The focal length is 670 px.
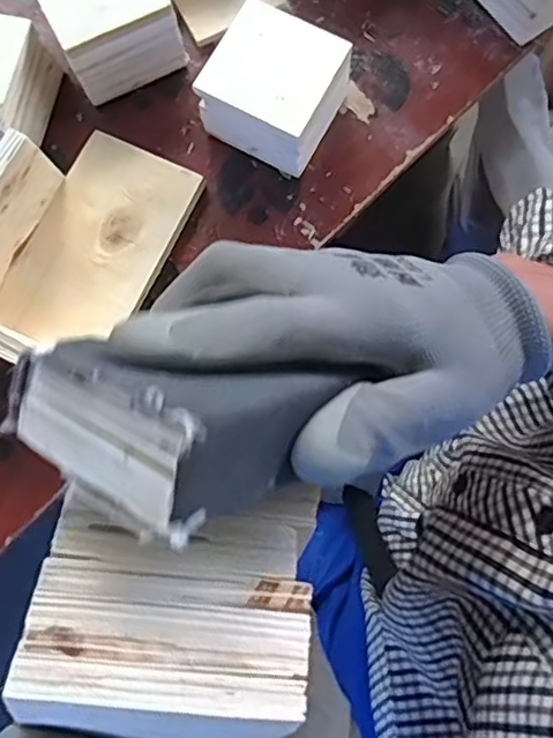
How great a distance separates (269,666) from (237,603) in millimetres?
22

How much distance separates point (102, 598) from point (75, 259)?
1.176 ft

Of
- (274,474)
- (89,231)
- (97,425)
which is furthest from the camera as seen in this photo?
(89,231)

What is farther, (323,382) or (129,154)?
(129,154)

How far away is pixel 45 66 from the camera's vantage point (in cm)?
53.3

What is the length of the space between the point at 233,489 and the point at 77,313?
353 mm

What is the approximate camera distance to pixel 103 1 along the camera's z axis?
48.7 cm

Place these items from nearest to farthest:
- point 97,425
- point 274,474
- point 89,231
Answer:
point 97,425 → point 274,474 → point 89,231

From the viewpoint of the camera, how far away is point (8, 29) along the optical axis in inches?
19.30

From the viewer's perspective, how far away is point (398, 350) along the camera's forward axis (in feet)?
0.819

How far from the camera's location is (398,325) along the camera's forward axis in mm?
246

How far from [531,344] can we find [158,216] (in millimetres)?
346

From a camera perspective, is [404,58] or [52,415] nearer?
[52,415]

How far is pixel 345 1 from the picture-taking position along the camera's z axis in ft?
1.859

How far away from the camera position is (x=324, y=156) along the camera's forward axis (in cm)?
54.9

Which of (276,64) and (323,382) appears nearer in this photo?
(323,382)

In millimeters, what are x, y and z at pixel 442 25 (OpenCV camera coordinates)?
(148, -306, 557)

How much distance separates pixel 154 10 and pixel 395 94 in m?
0.211

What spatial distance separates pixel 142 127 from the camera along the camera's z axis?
22.17 inches

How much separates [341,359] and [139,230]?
0.339m

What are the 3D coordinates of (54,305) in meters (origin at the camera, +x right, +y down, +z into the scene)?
(-0.171, -0.051, 0.531)

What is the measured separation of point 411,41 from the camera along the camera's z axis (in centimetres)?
55.6

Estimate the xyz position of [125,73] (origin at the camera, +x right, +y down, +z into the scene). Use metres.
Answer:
(-0.125, -0.243, 0.531)
